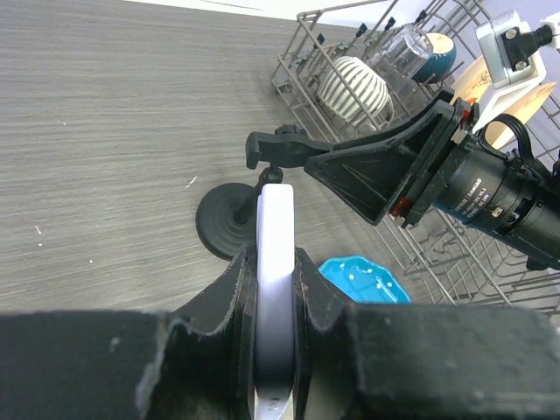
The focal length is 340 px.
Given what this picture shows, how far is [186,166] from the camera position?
0.479 m

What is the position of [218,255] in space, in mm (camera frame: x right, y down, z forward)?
(-81, 57, 447)

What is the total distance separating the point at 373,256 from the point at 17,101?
53.2 cm

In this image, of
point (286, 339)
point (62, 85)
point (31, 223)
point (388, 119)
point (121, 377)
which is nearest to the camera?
point (121, 377)

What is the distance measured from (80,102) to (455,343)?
20.94 inches

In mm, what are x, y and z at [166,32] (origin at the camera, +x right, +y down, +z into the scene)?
(-184, -288, 548)

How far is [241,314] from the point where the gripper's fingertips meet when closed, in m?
0.071

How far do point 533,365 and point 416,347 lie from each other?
0.011m

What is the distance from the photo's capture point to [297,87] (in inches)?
21.12

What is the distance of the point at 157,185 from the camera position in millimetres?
453

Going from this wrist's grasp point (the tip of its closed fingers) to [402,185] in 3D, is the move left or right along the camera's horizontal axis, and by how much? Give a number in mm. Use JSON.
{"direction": "right", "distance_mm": 92}

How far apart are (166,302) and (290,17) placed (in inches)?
23.02

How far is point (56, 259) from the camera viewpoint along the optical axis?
379mm

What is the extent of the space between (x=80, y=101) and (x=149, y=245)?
0.715 ft

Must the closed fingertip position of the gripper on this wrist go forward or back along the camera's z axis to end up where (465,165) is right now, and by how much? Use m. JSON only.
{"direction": "forward", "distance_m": 0.090}

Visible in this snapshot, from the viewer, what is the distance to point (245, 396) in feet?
0.238

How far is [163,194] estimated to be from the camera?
452mm

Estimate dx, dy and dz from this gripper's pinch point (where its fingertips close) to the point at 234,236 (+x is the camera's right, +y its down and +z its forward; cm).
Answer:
(-5.7, 1.4, 30.1)

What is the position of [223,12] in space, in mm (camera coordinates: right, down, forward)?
(-103, -357, 611)

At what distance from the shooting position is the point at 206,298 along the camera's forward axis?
0.088 meters

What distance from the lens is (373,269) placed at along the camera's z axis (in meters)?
0.511

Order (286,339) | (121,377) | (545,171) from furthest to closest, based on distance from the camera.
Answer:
(545,171) > (286,339) > (121,377)

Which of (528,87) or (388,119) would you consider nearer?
(528,87)

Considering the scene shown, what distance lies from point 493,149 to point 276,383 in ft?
0.764

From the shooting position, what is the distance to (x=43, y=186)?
40.1 cm

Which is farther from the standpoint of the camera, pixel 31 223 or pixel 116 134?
pixel 116 134

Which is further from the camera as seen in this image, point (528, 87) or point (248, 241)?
point (248, 241)
